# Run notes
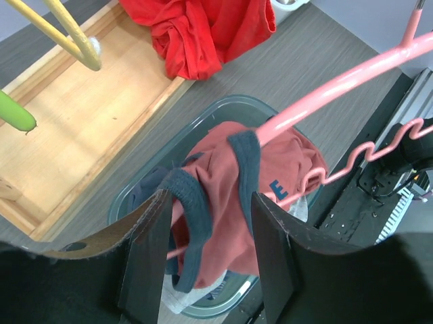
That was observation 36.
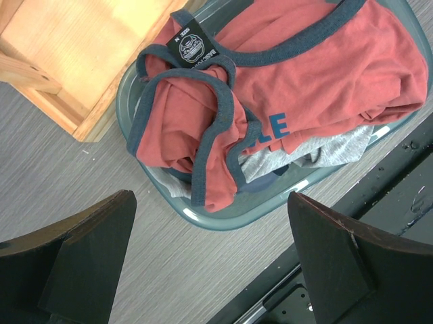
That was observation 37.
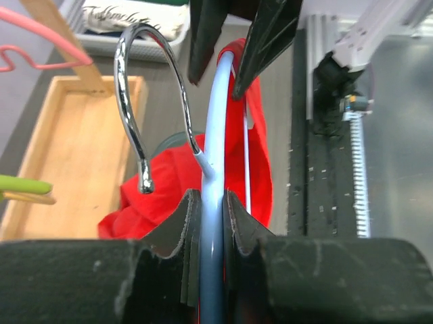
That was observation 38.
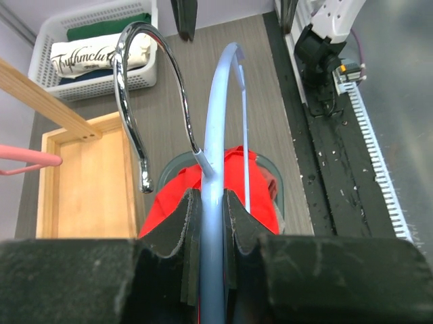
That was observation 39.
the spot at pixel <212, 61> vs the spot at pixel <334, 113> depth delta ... 0.124 m
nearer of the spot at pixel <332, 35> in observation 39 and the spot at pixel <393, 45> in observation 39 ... the spot at pixel <332, 35> in observation 39
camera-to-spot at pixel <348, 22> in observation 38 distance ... 0.773 m
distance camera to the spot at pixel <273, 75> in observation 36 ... 0.616 m
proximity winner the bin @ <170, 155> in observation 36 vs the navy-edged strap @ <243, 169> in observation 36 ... the navy-edged strap
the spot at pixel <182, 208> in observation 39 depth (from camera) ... 0.110 m
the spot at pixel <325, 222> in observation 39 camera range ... 0.535 m
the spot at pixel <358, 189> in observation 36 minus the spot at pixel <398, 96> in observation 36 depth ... -0.100 m
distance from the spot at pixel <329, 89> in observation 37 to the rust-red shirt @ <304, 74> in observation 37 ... 0.027 m
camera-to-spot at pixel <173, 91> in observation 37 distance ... 0.265 m
